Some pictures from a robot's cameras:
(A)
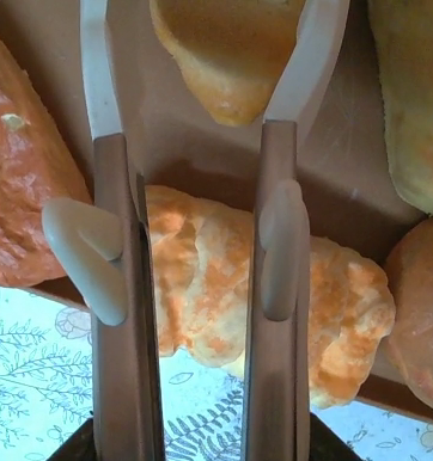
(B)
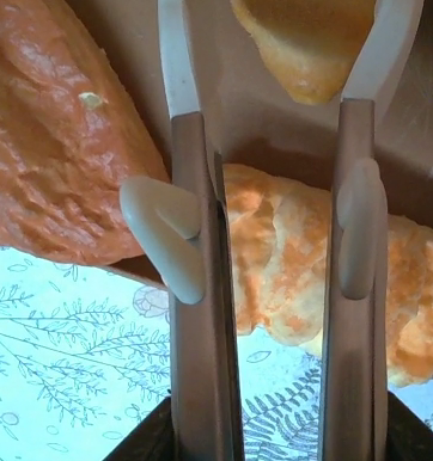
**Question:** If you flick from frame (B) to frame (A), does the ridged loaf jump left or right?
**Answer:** Left

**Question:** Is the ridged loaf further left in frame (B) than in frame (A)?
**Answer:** No

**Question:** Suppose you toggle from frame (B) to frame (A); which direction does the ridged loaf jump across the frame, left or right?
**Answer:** Left

